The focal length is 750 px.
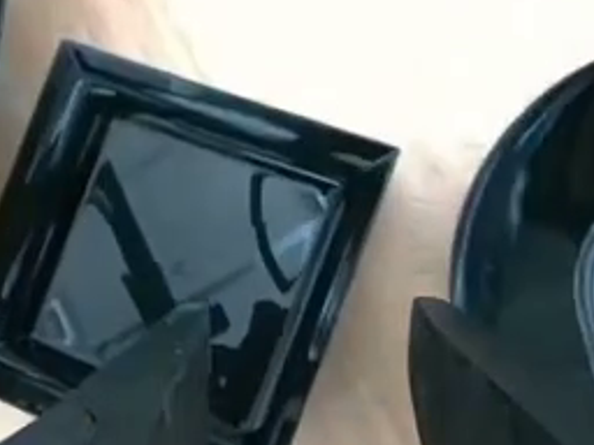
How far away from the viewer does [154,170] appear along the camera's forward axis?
137mm

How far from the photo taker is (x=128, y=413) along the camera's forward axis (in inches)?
2.72

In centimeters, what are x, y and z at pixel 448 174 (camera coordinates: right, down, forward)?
(2.6, -0.8, 13.1)

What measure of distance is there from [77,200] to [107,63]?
0.087 ft

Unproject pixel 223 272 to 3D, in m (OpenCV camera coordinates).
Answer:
(-0.013, 0.009, 0.133)

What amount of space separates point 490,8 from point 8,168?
3.79 inches

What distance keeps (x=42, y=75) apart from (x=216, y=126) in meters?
0.041

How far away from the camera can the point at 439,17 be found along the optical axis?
134 millimetres

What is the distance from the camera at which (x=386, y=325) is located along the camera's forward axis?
0.428 ft

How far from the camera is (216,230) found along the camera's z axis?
134mm

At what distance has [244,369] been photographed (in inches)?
5.13

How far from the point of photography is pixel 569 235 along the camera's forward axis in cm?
10.7

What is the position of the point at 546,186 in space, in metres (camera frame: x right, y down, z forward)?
(0.033, -0.005, 0.104)

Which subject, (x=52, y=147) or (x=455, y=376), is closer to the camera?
(x=455, y=376)

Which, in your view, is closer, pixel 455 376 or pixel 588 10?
pixel 455 376

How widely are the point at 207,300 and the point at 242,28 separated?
0.051 m

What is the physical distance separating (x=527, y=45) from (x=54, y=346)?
10.1 cm

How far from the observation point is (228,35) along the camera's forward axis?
141 millimetres

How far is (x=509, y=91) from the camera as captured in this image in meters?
0.131

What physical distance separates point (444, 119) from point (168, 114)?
0.049 metres

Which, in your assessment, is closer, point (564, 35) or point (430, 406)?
point (430, 406)
